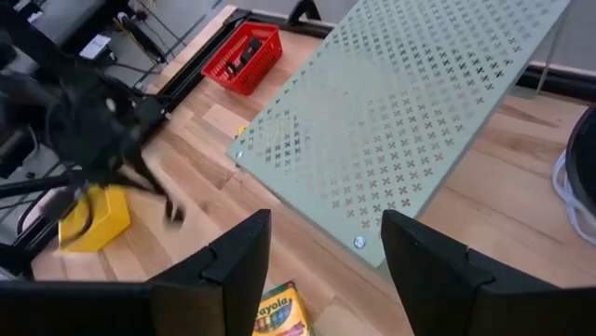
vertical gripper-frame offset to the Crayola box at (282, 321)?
22.0 cm down
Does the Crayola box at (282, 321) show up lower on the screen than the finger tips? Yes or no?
Yes
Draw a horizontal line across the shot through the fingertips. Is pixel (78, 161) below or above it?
Above
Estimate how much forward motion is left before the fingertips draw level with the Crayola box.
15.9 cm
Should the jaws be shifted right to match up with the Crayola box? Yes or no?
No
